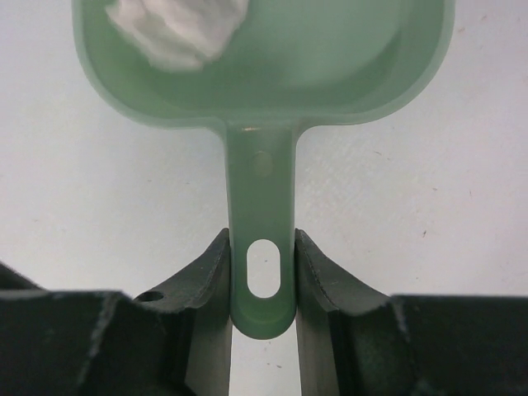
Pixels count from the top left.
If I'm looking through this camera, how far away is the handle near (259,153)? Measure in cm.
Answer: ~12.4 cm.
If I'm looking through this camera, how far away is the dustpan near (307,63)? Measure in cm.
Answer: ~17.6 cm.
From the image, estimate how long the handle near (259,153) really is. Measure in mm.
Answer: ~80 mm.
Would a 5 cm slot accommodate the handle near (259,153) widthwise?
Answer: Yes.
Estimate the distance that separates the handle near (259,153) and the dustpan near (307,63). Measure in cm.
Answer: ~7.9 cm.
